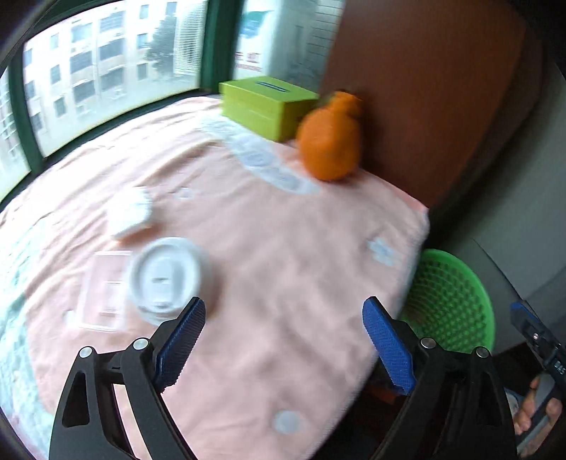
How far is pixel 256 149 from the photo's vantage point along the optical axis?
0.38 m

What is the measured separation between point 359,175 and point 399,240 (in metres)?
0.14

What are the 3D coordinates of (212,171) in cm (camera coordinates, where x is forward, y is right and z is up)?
(32.1, -11.1, 10.9)

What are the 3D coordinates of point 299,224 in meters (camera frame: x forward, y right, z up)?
(0.278, 0.021, 0.021)

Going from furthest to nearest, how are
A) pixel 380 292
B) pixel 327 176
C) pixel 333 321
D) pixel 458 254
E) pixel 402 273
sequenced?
pixel 458 254, pixel 327 176, pixel 402 273, pixel 380 292, pixel 333 321

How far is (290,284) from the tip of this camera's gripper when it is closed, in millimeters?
95

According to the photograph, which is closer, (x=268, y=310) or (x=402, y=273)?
(x=268, y=310)

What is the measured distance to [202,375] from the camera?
155 millimetres

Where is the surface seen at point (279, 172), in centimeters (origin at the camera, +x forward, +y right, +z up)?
(34.4, -0.4, 11.1)

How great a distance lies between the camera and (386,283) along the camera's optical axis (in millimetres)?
242

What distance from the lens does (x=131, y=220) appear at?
212mm

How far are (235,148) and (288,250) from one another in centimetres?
23.8

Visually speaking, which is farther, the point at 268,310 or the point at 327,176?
the point at 327,176

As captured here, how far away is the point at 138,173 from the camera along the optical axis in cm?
29.8

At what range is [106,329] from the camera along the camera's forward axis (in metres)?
0.15

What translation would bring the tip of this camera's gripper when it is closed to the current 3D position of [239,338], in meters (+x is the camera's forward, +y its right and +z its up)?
(0.052, -0.039, -0.055)

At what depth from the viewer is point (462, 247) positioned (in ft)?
1.67

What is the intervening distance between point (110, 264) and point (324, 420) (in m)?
0.28

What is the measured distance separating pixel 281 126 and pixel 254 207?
0.643 ft

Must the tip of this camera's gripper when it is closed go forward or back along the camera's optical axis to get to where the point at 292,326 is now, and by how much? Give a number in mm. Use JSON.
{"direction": "forward", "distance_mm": 66}

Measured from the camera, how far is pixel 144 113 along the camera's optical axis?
1.489ft

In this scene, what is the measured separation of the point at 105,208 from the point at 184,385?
26.6 centimetres

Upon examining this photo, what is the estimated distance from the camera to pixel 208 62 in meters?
0.51

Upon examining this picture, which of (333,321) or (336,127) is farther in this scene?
(336,127)

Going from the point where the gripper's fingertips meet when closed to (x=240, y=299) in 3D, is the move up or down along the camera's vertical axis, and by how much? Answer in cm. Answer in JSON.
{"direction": "down", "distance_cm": 2.3}

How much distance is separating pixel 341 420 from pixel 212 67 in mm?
875

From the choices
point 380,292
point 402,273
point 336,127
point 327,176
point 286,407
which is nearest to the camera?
point 286,407
